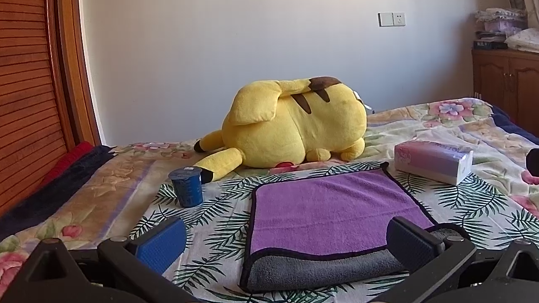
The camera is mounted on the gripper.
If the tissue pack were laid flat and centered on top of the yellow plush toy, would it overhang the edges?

No

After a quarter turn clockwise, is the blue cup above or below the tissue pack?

Above

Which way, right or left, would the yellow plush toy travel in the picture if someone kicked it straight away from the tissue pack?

Left

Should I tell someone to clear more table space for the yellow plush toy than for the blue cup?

Yes

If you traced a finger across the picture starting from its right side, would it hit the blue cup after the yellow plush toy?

Yes

